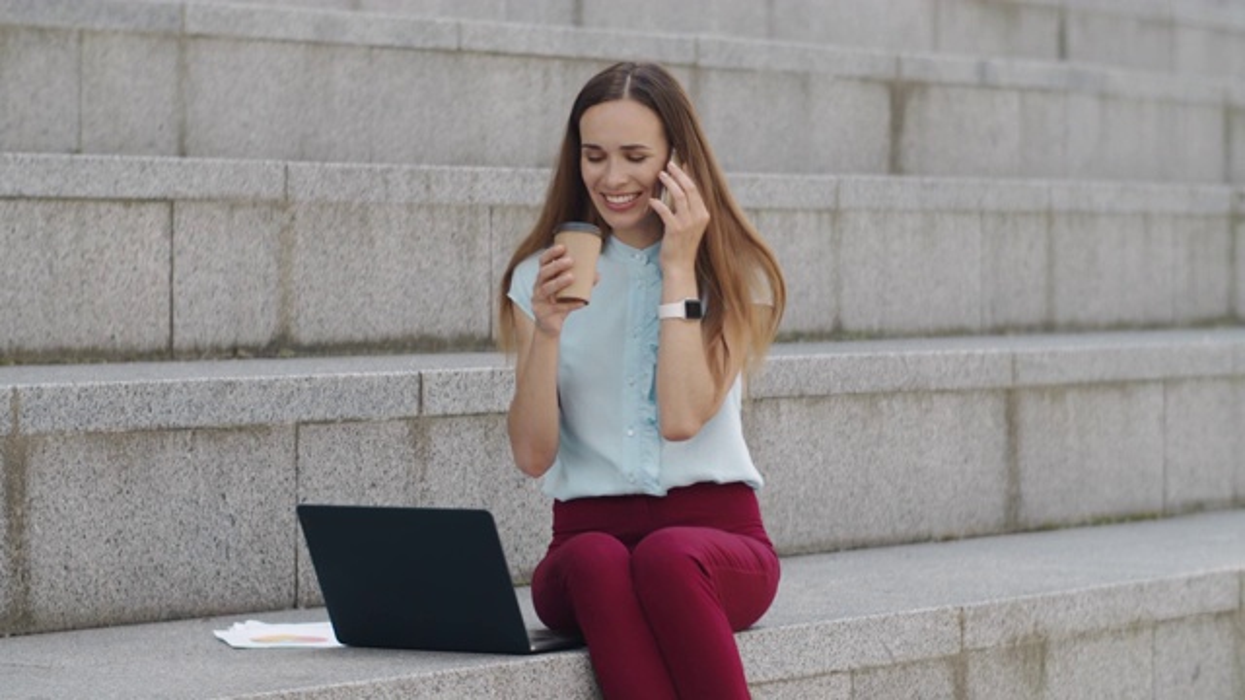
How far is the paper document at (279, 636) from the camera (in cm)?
547.3
